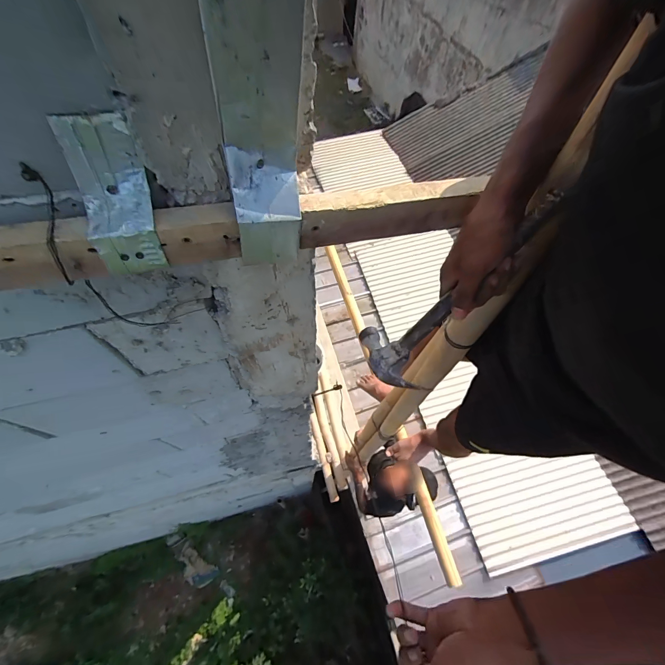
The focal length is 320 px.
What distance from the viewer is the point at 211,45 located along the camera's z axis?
0.762ft

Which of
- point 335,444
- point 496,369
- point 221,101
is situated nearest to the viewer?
point 221,101

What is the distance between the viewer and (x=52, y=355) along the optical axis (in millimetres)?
515

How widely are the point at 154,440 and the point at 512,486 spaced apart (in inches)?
49.71

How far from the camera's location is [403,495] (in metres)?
1.487

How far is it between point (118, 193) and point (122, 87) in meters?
0.099

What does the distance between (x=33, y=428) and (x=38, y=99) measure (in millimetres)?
713

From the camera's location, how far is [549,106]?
319 millimetres

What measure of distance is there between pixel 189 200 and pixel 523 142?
0.348 m

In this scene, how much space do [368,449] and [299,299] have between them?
134.9 cm

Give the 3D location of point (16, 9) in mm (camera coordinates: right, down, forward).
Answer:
(-208, -213, 214)

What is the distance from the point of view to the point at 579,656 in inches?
11.69

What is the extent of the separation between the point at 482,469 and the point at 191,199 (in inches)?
53.05

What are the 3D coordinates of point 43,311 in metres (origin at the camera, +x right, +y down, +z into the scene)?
(-0.391, -0.028, 0.438)

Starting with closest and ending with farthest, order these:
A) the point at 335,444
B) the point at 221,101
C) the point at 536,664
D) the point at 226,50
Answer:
the point at 226,50 → the point at 221,101 → the point at 536,664 → the point at 335,444

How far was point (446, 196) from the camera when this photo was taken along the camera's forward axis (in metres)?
0.398

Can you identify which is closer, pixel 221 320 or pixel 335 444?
pixel 221 320

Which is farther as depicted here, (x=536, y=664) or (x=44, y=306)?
(x=44, y=306)

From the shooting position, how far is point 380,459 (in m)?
1.823

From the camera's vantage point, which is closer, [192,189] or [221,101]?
[221,101]

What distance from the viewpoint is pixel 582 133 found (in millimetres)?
301

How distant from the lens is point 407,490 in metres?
1.441

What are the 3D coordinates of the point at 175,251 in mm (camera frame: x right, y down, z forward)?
(-168, -87, 347)
